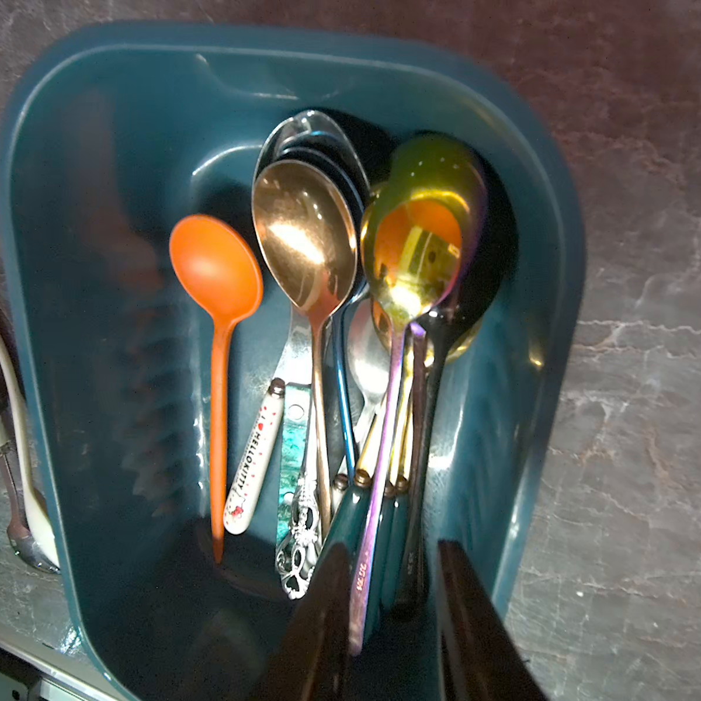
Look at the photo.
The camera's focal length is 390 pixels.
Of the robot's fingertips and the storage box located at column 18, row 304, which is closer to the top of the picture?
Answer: the storage box located at column 18, row 304
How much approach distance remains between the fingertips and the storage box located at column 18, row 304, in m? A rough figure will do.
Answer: 0.05 meters
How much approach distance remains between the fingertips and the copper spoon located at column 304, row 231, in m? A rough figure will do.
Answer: 0.08 meters
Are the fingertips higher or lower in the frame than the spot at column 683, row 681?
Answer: higher
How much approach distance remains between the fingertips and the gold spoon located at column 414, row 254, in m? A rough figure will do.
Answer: 0.06 meters
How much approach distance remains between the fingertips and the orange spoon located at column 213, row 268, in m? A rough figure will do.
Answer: 0.09 meters
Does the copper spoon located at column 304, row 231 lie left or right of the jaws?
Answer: left
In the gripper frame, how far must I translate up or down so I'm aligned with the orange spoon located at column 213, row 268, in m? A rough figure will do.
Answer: up 0.04 meters
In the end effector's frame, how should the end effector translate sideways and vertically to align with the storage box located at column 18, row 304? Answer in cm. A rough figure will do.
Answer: left 12 centimeters and up 4 centimeters
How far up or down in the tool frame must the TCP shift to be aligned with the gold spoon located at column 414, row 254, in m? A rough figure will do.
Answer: up 0.06 meters
